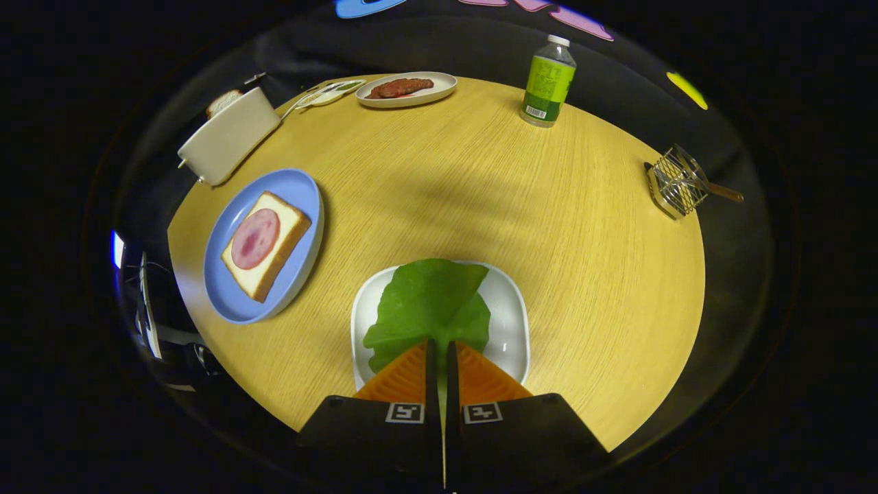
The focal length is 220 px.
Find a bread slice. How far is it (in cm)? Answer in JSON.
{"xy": [291, 229], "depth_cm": 19.1}
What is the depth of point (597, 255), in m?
0.19
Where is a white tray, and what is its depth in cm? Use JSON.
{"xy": [511, 322], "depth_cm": 17.4}
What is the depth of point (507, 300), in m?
0.18
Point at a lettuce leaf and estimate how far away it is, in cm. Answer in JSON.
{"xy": [429, 309], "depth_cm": 16.2}
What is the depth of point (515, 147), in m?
0.26
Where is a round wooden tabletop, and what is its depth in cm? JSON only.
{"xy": [549, 226], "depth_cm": 20.9}
